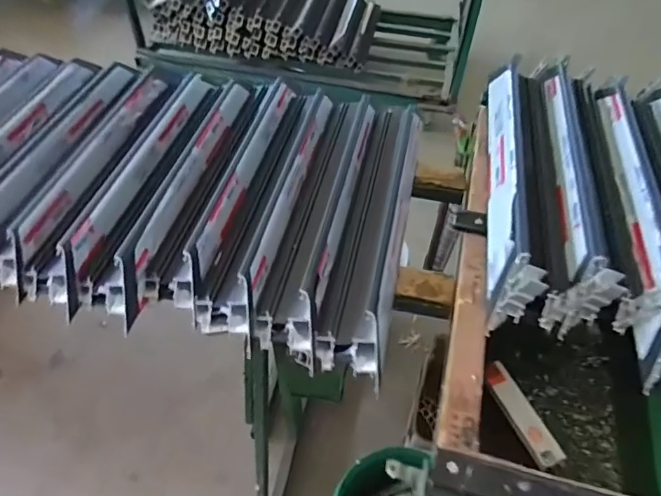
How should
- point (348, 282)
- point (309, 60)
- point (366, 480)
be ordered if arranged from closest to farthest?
point (348, 282)
point (366, 480)
point (309, 60)

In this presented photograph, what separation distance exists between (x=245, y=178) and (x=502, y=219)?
0.385 metres

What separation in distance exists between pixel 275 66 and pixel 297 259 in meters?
1.668

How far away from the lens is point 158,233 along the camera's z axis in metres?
0.672

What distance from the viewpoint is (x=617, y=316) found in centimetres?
55.7

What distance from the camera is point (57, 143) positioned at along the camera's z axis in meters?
0.803

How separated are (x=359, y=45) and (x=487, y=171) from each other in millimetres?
1483

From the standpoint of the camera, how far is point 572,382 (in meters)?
0.719

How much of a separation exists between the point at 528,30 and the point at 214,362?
213.6cm

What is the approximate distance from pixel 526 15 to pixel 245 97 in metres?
2.026

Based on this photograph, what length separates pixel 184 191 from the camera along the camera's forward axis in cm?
73.0

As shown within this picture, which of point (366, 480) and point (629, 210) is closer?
point (629, 210)

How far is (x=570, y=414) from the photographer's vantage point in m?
0.671

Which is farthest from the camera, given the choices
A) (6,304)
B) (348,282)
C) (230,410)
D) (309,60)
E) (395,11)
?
(395,11)

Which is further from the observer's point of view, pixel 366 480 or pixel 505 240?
pixel 366 480

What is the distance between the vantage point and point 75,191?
0.727 m

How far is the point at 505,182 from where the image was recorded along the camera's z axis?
65.4cm

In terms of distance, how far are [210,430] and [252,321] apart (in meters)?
0.847

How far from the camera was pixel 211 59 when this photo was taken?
2.085 m

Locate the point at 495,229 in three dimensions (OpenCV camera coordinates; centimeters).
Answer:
(21.5, -2.5, 62.2)

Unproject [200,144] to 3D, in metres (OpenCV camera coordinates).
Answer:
(-0.210, -0.167, 0.776)

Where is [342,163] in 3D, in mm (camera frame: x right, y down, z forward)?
(19, -131, 747)
